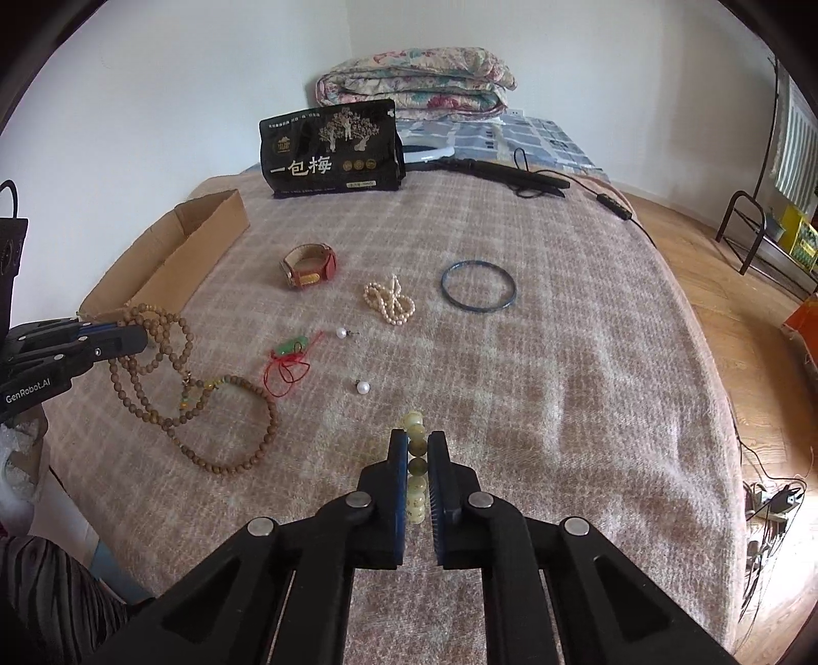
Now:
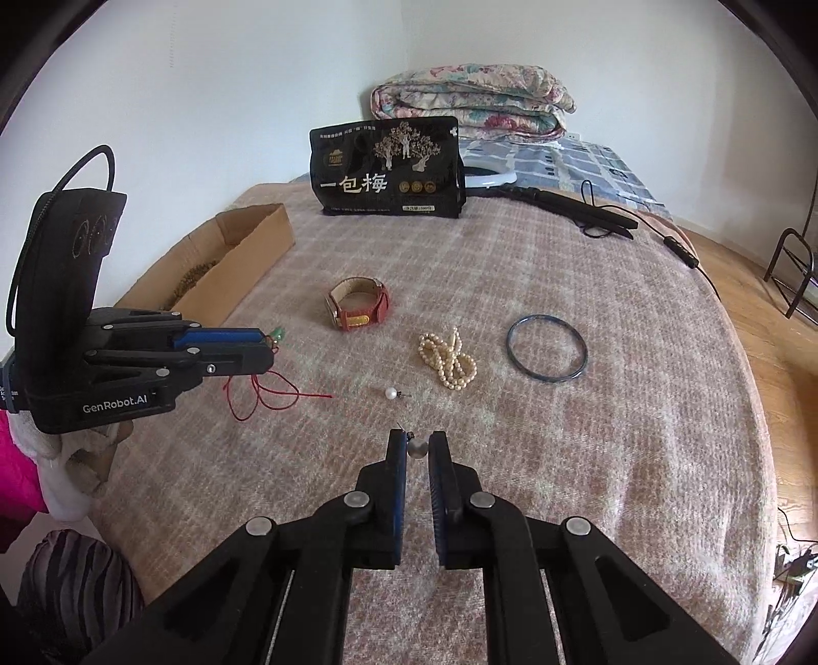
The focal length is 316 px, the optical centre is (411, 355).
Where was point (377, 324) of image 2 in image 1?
[327, 281]
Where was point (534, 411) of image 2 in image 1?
[468, 335]
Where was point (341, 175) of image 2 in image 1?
[289, 160]
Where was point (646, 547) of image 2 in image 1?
[591, 445]
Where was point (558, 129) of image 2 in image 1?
[499, 106]
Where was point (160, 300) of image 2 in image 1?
[129, 285]
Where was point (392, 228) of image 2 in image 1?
[337, 204]
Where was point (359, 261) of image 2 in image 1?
[309, 233]
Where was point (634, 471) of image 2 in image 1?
[570, 382]
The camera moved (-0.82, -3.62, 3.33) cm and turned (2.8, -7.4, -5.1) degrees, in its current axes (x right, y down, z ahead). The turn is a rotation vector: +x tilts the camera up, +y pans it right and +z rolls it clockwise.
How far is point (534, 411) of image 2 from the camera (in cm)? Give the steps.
Match in image 1: (468, 335)
Lens distortion: too large to triangulate
Estimated depth ≈ 20.2 cm
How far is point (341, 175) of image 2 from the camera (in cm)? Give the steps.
Match in image 1: (289, 160)
Lens distortion: too large to triangulate
Estimated depth ≈ 41.6 cm
